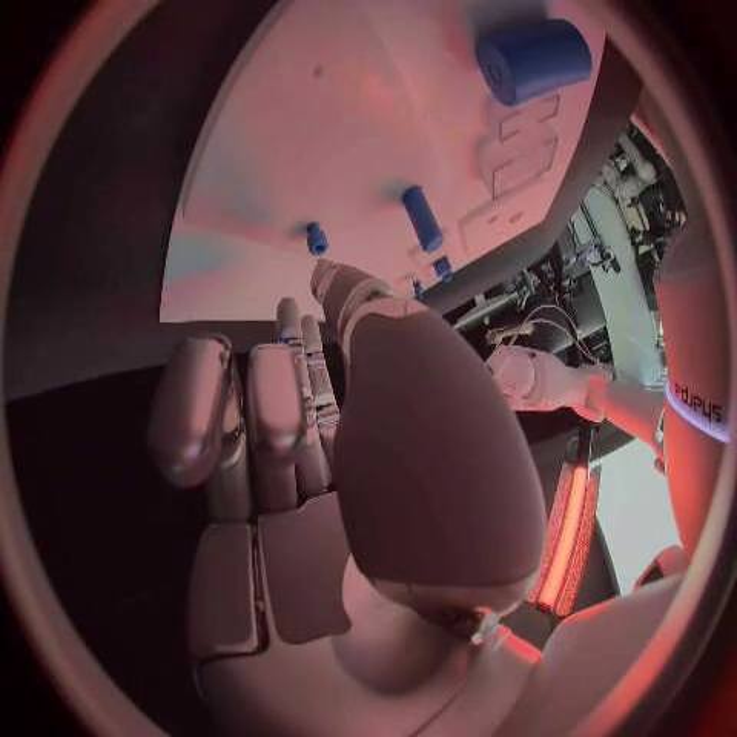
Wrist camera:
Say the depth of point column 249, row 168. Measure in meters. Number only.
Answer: 0.076
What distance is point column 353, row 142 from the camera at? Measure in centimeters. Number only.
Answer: 8.6
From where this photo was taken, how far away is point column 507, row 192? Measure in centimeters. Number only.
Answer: 15.9
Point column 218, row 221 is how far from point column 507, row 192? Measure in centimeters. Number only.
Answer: 26.1
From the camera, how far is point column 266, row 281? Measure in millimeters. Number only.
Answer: 168
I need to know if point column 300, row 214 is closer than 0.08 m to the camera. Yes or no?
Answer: no
